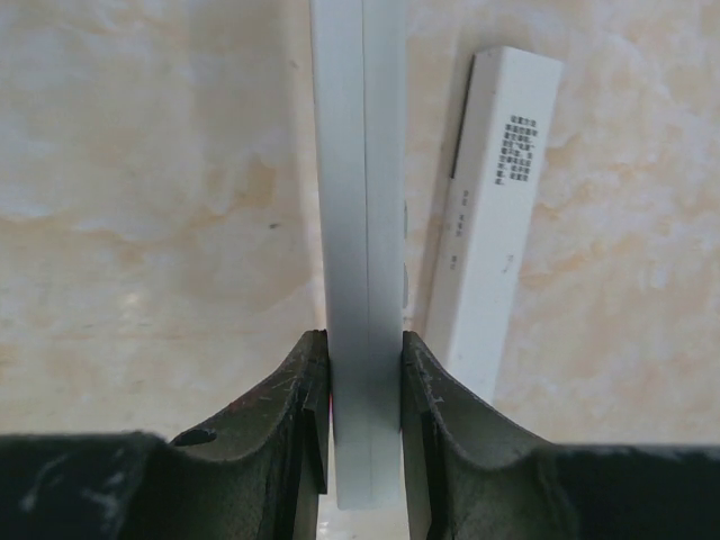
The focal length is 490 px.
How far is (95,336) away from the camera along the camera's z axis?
185mm

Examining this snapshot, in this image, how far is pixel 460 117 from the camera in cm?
20.7

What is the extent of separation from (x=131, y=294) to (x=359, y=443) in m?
0.111

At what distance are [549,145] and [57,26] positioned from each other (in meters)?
0.197

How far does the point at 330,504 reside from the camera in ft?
0.766

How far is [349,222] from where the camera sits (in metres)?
0.107

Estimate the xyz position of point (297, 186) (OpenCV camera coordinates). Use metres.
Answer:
(-0.024, -0.033, 0.194)

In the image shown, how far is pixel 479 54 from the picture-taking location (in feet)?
0.638

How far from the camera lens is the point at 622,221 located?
0.807ft

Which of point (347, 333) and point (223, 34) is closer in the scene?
point (347, 333)

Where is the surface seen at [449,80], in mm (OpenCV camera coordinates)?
(37, -79, 202)

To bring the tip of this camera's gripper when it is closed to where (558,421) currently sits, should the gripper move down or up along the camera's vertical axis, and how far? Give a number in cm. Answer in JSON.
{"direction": "down", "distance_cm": 6.3}

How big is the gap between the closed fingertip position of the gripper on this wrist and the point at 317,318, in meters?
0.063

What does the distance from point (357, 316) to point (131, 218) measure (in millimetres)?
109

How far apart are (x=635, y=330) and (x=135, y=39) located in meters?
0.275

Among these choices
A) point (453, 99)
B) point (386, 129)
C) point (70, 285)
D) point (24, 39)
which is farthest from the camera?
point (453, 99)

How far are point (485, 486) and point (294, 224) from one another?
0.162m

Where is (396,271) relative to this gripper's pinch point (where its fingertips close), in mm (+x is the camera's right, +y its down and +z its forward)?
(7, -21, -37)

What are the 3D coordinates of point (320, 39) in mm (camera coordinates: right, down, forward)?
(-8, -45, 95)

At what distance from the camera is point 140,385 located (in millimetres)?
194

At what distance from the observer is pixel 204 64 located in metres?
0.174

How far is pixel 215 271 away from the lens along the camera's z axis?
19.2 cm

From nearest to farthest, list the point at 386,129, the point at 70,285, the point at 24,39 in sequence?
the point at 386,129 → the point at 24,39 → the point at 70,285

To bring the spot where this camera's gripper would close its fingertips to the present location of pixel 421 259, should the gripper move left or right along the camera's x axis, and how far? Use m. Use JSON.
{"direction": "right", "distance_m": 0.026}

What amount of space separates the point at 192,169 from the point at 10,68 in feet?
0.202

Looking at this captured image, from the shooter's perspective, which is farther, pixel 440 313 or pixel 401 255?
pixel 440 313

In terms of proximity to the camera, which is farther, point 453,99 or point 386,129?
point 453,99
